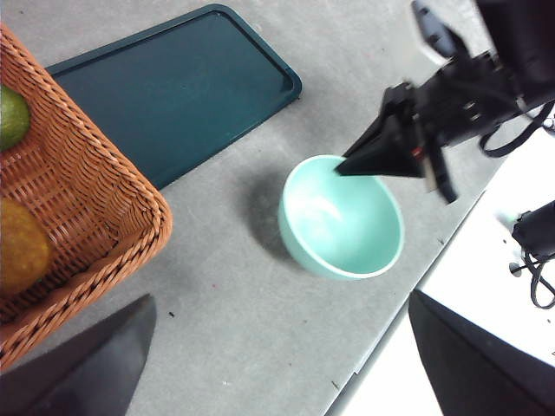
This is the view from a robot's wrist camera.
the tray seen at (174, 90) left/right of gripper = left
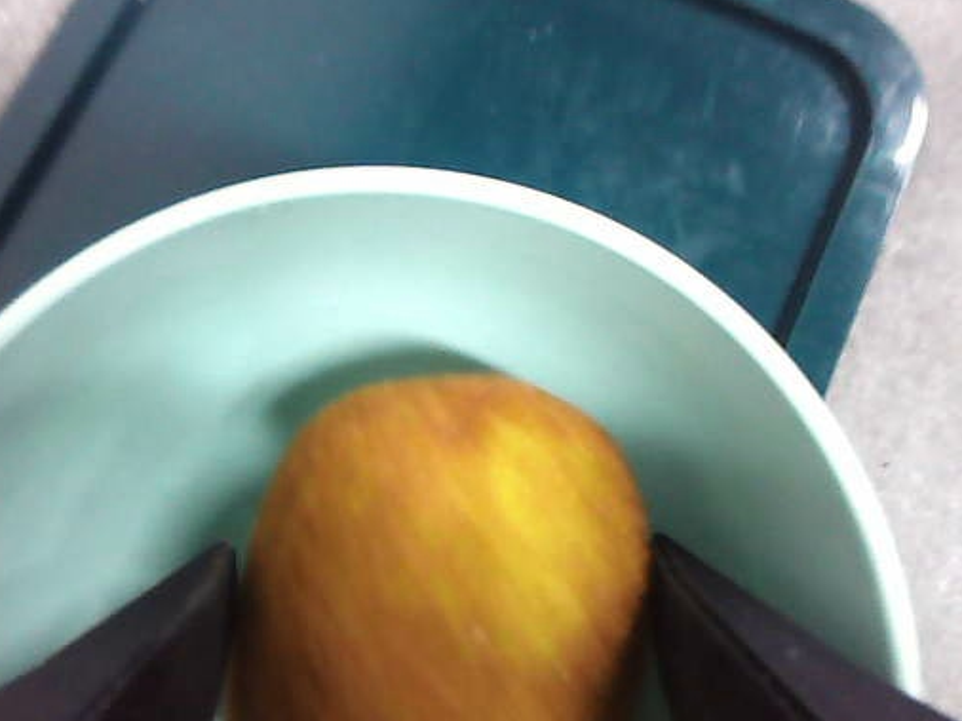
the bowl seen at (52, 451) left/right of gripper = left
